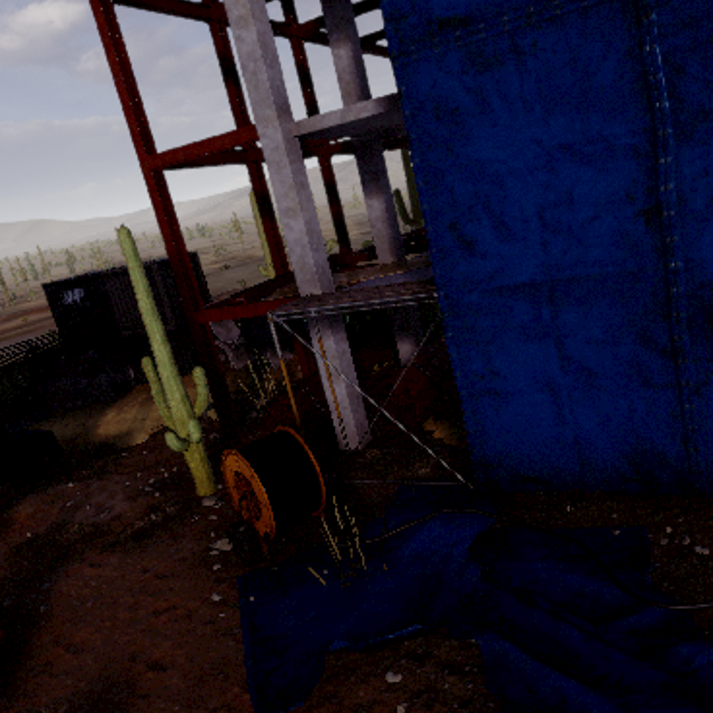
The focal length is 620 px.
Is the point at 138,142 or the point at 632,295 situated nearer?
the point at 632,295

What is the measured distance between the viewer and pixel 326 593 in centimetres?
1013

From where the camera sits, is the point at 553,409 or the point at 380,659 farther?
the point at 553,409

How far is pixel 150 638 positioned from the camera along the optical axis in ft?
34.0

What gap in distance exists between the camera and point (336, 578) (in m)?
10.5

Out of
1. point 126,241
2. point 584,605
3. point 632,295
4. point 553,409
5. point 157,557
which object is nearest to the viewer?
point 584,605

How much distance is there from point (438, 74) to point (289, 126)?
4.92 metres

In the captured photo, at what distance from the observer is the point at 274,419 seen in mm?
17919

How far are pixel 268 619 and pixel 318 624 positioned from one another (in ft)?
3.19

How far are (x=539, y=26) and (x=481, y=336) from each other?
16.5 feet

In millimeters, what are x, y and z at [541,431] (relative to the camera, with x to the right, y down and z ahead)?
(3394, 1347, 10974)

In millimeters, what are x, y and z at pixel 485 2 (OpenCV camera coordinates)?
(1977, -5362, 9119)

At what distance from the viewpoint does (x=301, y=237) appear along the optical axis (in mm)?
14302

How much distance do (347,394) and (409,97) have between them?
23.9 ft

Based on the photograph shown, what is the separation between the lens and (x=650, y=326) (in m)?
9.43

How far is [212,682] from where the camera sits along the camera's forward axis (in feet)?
29.4

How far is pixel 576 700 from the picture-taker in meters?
6.72

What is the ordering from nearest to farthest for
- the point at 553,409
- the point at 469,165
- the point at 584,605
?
the point at 584,605 → the point at 469,165 → the point at 553,409

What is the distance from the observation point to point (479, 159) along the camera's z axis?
9939 millimetres

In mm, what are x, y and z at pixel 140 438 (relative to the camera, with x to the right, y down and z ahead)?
(-6786, 2613, 20878)

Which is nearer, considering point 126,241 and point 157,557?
point 157,557

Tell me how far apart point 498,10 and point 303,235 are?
261 inches

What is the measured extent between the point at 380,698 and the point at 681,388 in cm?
640
